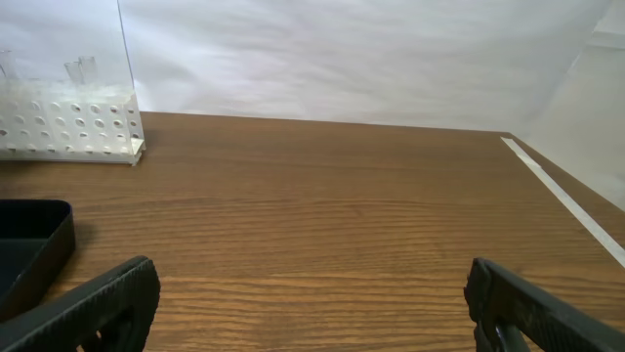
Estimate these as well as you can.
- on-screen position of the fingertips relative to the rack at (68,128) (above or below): Below.
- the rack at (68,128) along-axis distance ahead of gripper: 30 cm.
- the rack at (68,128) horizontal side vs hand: Left.
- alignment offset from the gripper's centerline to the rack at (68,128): 31 cm to the left; 6 cm down.
